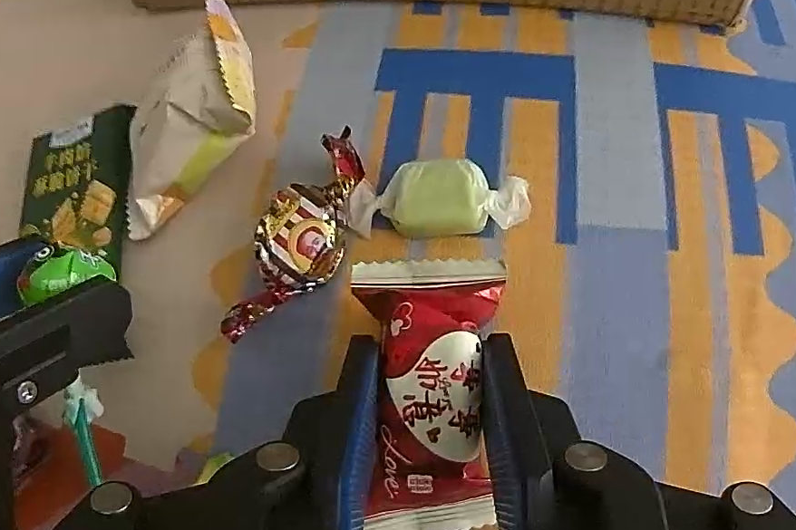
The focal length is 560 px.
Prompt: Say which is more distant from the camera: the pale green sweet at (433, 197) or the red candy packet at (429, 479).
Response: pale green sweet

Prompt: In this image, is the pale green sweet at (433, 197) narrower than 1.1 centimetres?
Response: No

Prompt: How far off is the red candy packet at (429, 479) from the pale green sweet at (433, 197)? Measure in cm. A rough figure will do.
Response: 7

